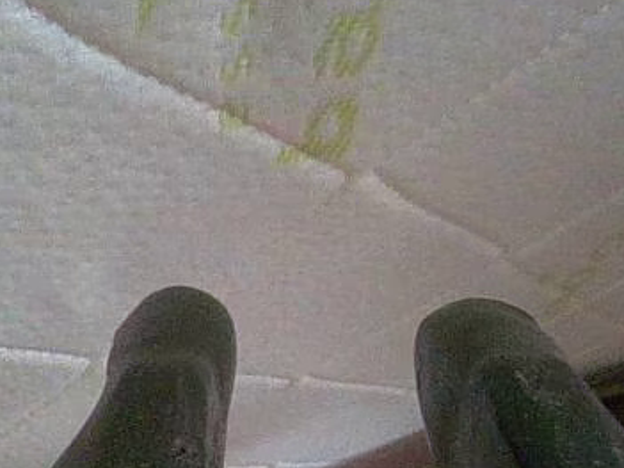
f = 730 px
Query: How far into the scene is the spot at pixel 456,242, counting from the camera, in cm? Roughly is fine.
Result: 23
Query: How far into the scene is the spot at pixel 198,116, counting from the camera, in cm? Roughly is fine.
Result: 15
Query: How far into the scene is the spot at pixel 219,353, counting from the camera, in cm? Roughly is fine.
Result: 9
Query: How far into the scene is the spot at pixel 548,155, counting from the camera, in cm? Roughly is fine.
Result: 21
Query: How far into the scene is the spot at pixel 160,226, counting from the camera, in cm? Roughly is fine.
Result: 17
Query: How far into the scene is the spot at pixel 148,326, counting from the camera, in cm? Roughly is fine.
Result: 8
